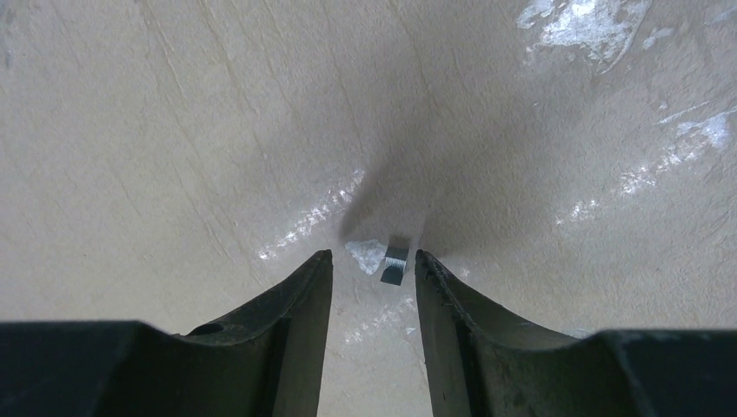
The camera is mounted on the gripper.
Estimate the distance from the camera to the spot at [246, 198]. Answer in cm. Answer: Depth: 16.1 cm.
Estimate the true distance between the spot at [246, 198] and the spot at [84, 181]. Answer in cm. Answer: About 8.5 cm.
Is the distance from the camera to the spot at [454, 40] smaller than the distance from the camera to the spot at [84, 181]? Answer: Yes.
